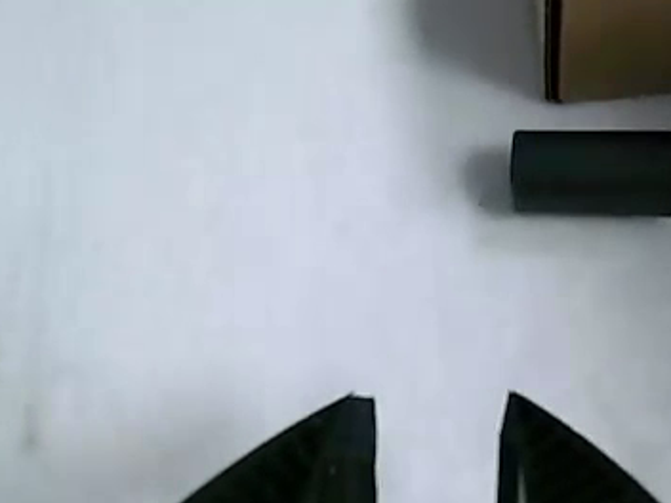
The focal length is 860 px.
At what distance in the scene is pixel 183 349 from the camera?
0.19m

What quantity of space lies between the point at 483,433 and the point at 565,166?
0.190 feet

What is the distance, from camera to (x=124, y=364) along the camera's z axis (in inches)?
7.45

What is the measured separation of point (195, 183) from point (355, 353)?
5.9 cm

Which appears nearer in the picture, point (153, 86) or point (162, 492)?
point (162, 492)

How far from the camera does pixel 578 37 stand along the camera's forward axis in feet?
0.58

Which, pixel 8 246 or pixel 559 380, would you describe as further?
pixel 8 246

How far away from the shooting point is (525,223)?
187 mm

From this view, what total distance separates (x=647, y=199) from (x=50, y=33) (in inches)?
6.30

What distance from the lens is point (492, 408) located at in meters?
0.17

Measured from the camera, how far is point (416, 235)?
191mm

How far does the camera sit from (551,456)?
0.12 meters

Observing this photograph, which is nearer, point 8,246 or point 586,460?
point 586,460

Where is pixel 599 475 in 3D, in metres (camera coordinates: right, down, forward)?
(0.035, 0.029, 0.109)

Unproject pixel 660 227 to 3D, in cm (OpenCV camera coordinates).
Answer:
(7.0, -0.5, 18.0)

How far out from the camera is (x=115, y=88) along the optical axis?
0.23m

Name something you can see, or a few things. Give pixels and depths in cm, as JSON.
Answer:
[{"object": "loose sleeve", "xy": [597, 172], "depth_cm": 17.5}]

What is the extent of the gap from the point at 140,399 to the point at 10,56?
10.7 centimetres
